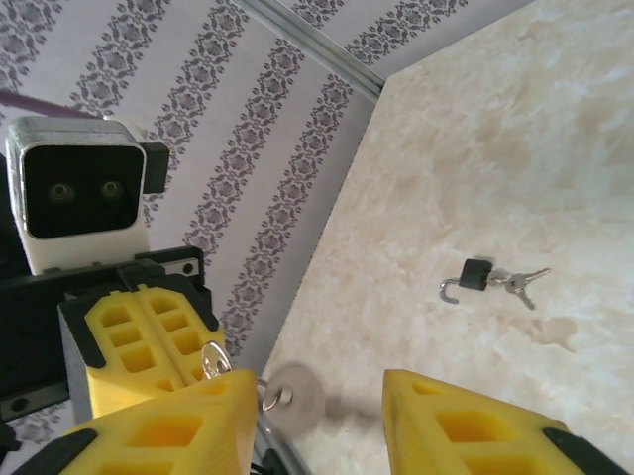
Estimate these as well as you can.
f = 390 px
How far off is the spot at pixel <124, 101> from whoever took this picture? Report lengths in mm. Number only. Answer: 701
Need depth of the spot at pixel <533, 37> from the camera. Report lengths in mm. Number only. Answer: 497
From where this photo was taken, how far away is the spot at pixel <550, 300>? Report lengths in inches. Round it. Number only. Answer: 13
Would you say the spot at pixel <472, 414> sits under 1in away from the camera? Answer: no
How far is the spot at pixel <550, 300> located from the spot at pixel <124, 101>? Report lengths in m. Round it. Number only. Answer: 0.73
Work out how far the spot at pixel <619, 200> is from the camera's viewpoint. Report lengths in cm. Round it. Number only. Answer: 33
